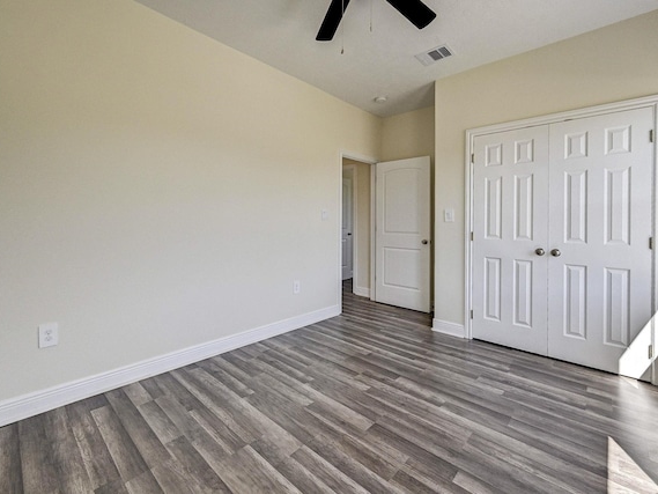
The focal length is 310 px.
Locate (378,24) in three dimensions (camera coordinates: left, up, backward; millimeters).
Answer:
(-370, 1664, -2316)

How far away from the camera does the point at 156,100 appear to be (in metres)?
2.25

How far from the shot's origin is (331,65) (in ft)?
9.59

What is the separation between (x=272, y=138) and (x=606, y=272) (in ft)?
9.93

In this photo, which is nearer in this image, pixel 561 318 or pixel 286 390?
pixel 286 390

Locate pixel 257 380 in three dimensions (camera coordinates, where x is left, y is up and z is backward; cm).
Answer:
(53, -97, -224)

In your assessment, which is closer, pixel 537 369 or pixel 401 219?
pixel 537 369

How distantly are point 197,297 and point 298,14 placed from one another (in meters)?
2.29

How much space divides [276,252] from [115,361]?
1575mm

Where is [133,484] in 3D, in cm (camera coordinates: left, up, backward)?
(86, -104, -134)

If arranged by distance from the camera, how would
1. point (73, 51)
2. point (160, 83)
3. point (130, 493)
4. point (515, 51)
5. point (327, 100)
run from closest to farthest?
point (130, 493), point (73, 51), point (160, 83), point (515, 51), point (327, 100)

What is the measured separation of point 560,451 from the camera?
1.55 meters

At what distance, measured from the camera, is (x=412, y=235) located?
397 centimetres

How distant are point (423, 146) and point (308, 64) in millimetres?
1823

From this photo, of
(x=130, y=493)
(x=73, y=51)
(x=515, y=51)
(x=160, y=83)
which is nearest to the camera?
(x=130, y=493)

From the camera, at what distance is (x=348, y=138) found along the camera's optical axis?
387cm

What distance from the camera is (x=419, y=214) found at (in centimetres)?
389

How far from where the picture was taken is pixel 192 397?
2.02 metres

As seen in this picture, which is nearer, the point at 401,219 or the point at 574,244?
the point at 574,244

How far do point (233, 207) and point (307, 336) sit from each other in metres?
1.46

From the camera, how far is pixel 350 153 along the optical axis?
392 cm

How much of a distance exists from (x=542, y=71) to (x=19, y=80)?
370cm

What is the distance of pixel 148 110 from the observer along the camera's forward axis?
222 centimetres
